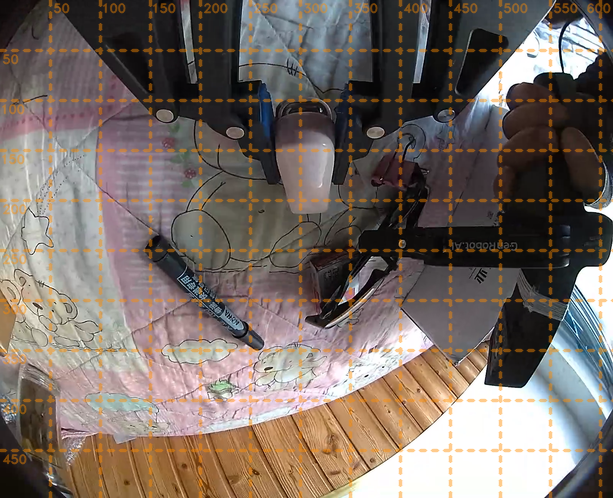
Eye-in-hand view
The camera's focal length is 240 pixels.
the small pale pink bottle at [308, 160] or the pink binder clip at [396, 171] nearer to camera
the small pale pink bottle
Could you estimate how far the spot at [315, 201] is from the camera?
11.8 cm
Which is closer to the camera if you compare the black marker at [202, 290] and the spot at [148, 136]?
the spot at [148, 136]
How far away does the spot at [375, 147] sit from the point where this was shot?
14.6 cm
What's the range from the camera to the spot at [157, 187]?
10.0 cm
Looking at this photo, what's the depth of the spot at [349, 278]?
17.2 cm
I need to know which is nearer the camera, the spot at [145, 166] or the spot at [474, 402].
the spot at [145, 166]
